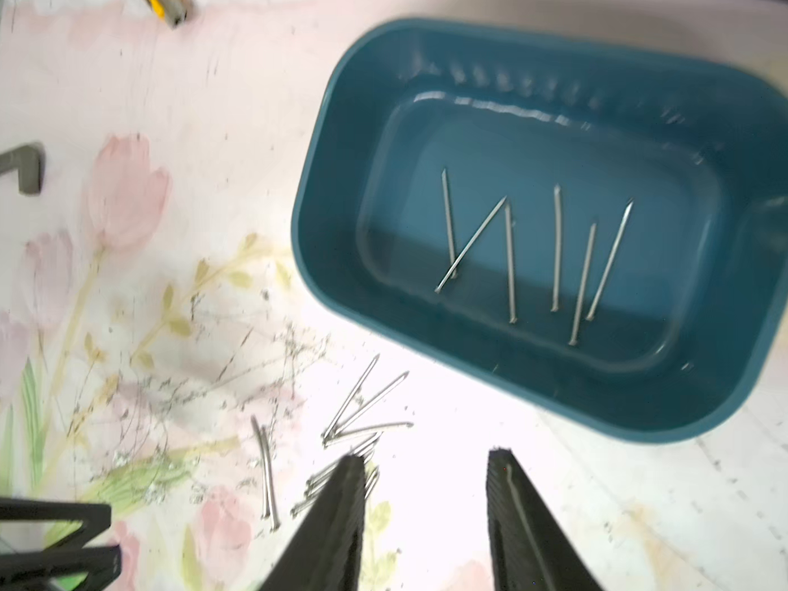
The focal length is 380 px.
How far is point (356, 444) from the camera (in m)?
0.287
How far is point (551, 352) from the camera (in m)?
0.238
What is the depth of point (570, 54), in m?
0.188
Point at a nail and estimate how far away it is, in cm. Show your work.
Location: (504, 196)
Edges: (435, 291), (505, 196)
Size in the image = √((505 − 435)² + (291 − 196)²) = 118 px
Physical size ≈ 7.6 cm
Distance = focal length × physical size ÷ size in the image = 380 × 7.6 ÷ 118 = 24.5 cm
